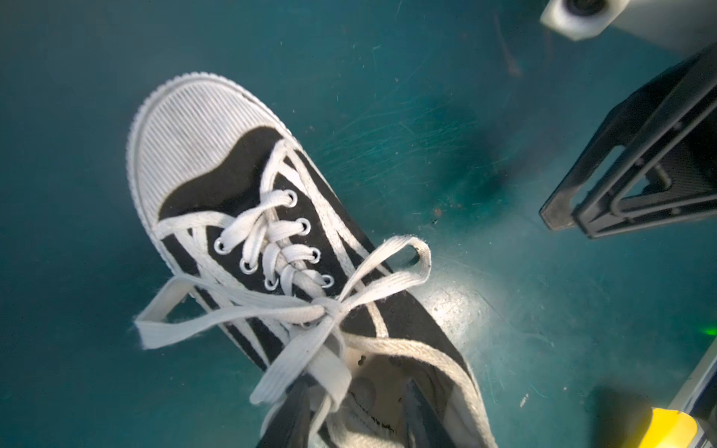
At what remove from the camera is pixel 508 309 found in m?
0.203

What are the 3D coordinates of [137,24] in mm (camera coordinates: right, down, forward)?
(-128, -122, 150)

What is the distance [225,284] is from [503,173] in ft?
0.705

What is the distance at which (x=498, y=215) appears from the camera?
0.203 meters

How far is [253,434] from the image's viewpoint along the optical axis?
0.160m

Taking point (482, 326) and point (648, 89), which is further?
point (482, 326)

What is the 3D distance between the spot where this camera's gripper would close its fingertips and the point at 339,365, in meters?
0.010

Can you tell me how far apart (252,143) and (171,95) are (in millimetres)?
39

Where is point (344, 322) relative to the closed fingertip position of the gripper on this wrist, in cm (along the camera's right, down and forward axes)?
(-0.3, -1.7, 2.1)

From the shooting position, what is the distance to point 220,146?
0.122 m

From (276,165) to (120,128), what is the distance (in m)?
0.105

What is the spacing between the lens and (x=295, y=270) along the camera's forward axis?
0.386 feet

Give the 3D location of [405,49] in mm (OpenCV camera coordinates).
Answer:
(39, -135, 187)

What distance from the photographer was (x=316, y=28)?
173mm

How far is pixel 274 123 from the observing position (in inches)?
5.12

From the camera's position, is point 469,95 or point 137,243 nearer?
point 137,243

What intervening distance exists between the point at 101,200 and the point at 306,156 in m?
0.122

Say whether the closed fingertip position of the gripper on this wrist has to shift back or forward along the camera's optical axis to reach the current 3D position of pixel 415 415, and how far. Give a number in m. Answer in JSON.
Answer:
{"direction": "back", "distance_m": 0.020}

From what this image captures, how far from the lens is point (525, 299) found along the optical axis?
207 millimetres

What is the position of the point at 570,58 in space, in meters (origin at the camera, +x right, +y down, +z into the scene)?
(0.192, -0.152, 0.221)

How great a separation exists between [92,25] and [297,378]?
216 mm

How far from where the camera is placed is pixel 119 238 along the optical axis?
14.6 cm

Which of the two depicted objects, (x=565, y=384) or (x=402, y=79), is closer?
(x=402, y=79)

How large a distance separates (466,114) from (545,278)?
14.4cm

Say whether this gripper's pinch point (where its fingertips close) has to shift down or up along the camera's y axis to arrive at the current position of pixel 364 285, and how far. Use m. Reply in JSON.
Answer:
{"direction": "up", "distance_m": 0.031}
